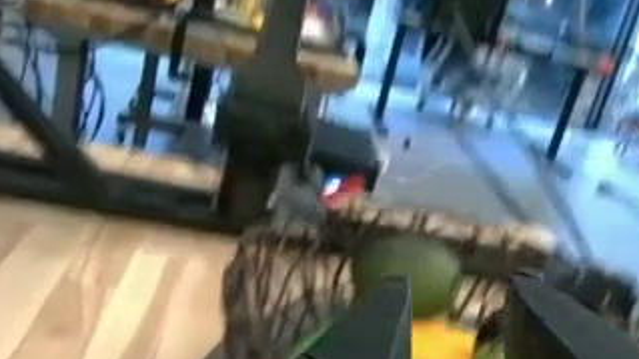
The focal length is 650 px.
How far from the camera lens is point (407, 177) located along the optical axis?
3467 millimetres

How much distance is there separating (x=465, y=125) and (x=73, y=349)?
180.02 inches

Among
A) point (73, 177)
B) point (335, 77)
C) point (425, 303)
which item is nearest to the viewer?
point (425, 303)

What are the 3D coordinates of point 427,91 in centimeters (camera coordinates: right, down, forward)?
(78.2, -62.9, 463.2)

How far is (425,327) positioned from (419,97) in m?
4.302

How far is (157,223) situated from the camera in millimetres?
645

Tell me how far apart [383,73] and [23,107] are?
13.559 feet

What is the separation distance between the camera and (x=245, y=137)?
618 millimetres

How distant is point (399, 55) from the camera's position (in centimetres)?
458.2

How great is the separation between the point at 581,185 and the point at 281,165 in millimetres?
3853

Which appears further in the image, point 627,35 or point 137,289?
point 627,35

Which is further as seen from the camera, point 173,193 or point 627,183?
point 627,183

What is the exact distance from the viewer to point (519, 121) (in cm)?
464.8

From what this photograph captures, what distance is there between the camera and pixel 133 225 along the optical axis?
64.0 cm

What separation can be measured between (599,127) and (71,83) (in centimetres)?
399.8

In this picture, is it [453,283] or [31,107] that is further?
[31,107]

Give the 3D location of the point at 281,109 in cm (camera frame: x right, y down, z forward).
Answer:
(-3.2, -6.4, 60.9)

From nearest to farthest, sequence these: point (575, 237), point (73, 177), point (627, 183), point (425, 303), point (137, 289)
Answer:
point (425, 303)
point (137, 289)
point (73, 177)
point (575, 237)
point (627, 183)

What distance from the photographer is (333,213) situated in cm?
68.1

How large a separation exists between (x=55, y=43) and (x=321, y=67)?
644 mm

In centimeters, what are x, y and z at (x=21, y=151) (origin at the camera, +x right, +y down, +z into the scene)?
(-30.1, -2.8, 71.5)

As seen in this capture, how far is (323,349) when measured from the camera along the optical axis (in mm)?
77

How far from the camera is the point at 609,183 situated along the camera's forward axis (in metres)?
4.082
